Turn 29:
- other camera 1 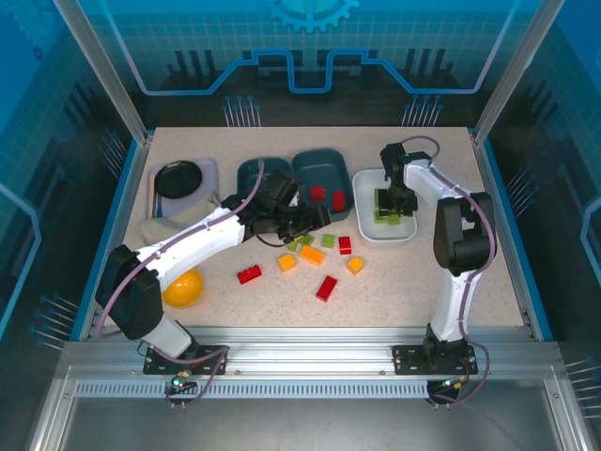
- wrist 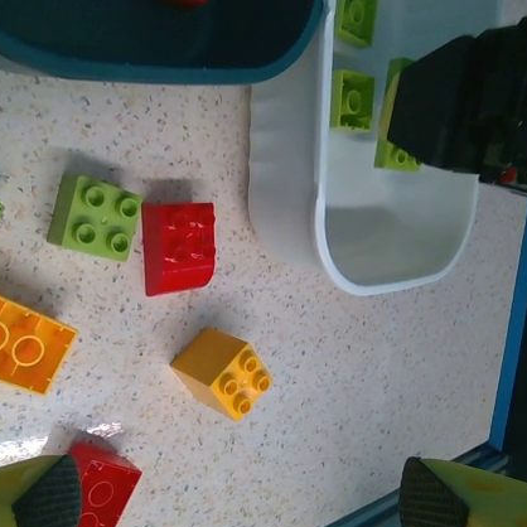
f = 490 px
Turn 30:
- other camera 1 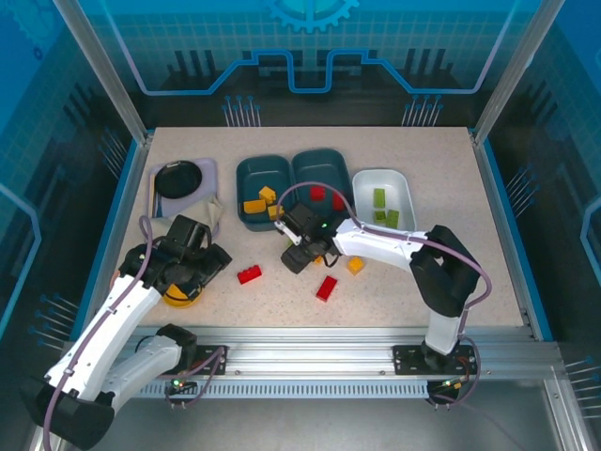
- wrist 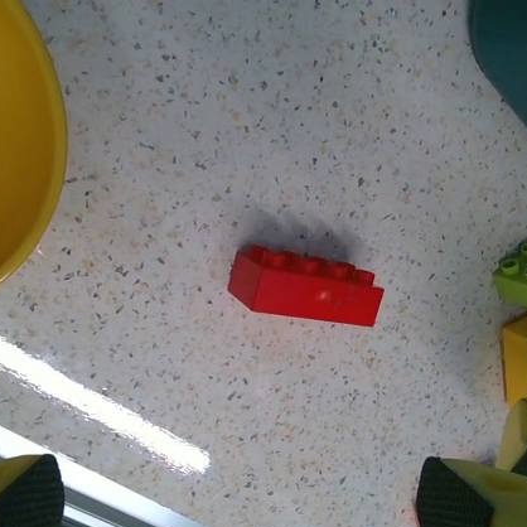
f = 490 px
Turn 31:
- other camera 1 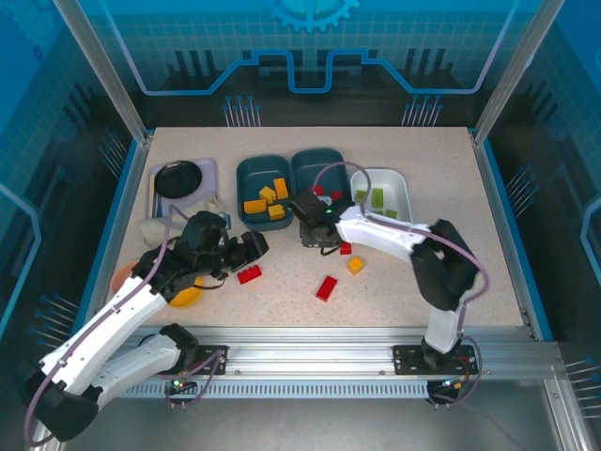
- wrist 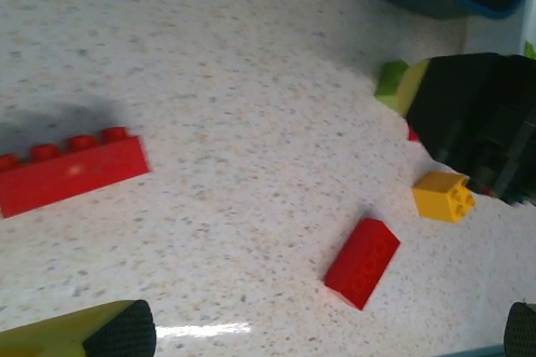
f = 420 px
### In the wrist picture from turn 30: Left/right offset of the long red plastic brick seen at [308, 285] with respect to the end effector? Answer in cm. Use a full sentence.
Taken left-right from the claw, the long red plastic brick seen at [308, 285] is located 2.8 centimeters right.

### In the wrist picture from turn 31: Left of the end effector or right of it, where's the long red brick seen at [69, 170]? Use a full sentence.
To grasp the long red brick seen at [69, 170], the jaws have to slide left.

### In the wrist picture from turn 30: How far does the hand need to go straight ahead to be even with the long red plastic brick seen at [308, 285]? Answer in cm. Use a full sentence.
The approach depth from the fingertips to the long red plastic brick seen at [308, 285] is about 12.3 centimeters.

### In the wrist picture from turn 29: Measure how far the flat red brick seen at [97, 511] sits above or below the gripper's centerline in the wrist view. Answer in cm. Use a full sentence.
In the wrist camera image, the vertical offset of the flat red brick seen at [97, 511] from the gripper's pointing line is 12.5 centimeters down.

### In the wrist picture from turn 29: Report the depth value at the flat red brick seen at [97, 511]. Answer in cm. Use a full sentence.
Along the camera's viewing axis, the flat red brick seen at [97, 511] is 23.7 centimeters out.

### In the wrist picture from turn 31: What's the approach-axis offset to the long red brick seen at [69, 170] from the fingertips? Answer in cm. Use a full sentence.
The long red brick seen at [69, 170] lies ahead of the gripper tips, along the gripper axis, by 9.6 centimeters.

